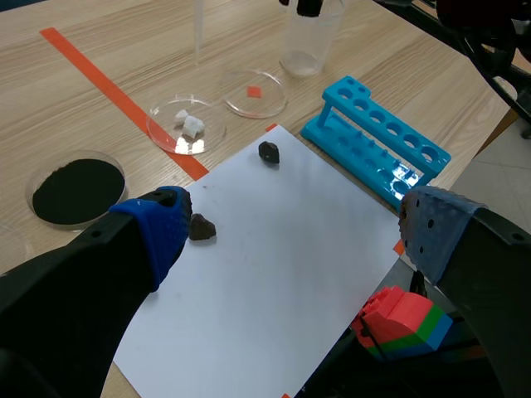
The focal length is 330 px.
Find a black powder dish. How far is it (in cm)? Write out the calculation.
Location: (75, 191)
Edges: (37, 215), (116, 162)
Span in the image = sqrt((116 - 37)**2 + (215 - 162)**2) = 95 px
Actual span ~ 9.0 cm
Depth = focal length * actual span / span in the image = 330 * 9.0 / 95 = 31.3 cm
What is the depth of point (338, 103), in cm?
35.3
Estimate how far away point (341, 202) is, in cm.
37.2
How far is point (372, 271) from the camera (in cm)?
33.1
